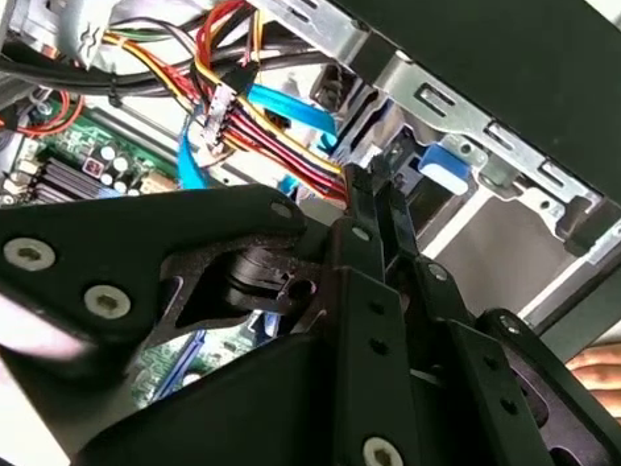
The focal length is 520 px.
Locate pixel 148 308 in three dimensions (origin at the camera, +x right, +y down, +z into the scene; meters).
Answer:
(-0.023, 0.011, 0.074)

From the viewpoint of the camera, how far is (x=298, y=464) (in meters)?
0.067

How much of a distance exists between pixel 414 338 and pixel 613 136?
91 millimetres

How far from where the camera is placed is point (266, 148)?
158mm

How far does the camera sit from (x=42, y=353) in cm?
6.8

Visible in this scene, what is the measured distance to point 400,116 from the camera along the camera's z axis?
7.27 inches

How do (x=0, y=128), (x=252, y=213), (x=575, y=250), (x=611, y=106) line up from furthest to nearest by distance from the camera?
(x=0, y=128) > (x=575, y=250) > (x=611, y=106) > (x=252, y=213)

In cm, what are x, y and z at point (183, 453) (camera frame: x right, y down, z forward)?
(-1.5, 2.6, 6.1)

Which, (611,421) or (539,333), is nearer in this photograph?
(611,421)

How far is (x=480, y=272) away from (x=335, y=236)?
0.174 metres

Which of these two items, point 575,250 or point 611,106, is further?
point 575,250

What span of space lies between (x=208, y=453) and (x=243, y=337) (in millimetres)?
348

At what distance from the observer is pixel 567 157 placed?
15.2 centimetres

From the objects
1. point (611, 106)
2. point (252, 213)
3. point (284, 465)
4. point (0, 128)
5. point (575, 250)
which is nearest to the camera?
point (284, 465)

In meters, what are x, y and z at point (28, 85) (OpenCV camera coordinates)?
(-0.149, -0.078, 0.280)

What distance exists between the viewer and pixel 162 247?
86 mm

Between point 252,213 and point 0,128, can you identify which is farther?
point 0,128

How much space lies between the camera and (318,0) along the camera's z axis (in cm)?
13.7

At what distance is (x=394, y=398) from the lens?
74 mm

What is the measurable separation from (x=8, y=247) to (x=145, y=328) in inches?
0.84

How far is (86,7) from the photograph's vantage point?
24.4 centimetres

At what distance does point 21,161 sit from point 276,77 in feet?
0.520

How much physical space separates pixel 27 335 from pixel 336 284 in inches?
2.02
